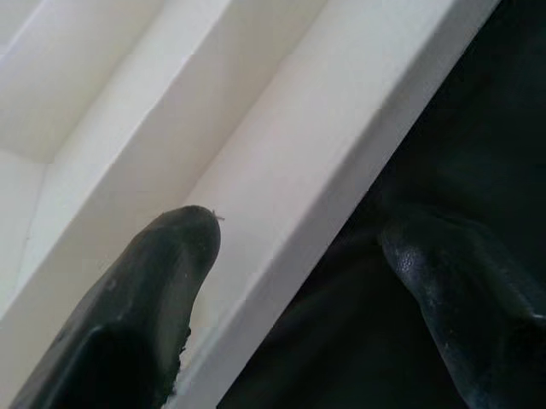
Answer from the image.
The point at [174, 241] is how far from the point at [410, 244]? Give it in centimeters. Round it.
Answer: 5 centimeters
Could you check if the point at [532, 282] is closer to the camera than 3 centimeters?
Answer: No
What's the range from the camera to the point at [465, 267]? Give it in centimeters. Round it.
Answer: 7 centimeters
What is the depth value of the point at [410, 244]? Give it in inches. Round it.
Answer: 3 inches
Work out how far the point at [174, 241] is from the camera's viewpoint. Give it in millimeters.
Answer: 74 millimeters
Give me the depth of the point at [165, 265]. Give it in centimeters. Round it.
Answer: 7 centimeters
